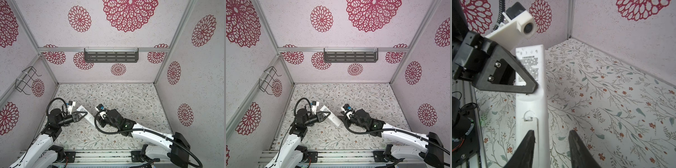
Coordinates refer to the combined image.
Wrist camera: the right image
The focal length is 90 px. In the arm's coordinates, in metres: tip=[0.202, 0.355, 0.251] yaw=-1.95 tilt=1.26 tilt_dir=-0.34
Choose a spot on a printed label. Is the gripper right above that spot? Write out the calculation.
Printed label: at (531, 68)
Spot straight below the gripper: (560, 165)
Gap right in the picture ≈ -0.028 m
Gap up in the picture ≈ 0.087 m
Picture right, in the arm's axes = (cos(yaw), sin(yaw)) = (cos(-1.95), sin(-1.95)) = (-0.370, -0.929)
Picture up, in the arm's axes = (-sin(yaw), cos(yaw)) = (0.929, -0.370)
Move = gap right · picture right + gap up · picture up = -0.028 · (-0.370, -0.929) + 0.087 · (0.929, -0.370) = (0.091, -0.006) m
Target = tip + move = (0.202, 0.355) + (0.091, -0.006) = (0.293, 0.349) m
Distance to move = √(0.091² + (-0.006)²) = 0.091 m
Lined up (within 0.02 m)? 0.091 ≥ 0.02, so no
